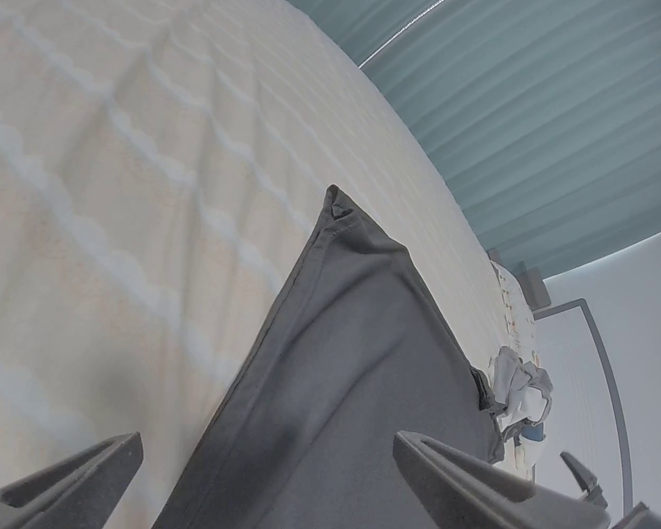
Input: Estimate, in the real 3D scene, the distance from the spot at (53, 94) to the spot at (138, 369). Roughly is fine.
Output: ~7 in
Input: Estimate, in the real 3D scene, the distance from the spot at (43, 390) to the spot at (217, 297). Roughly is fine.
Output: ~4 in
Input: Estimate, in the real 3D scene, the distance from the spot at (230, 254) to the spot at (48, 265). Roughly is fine.
Output: ~4 in
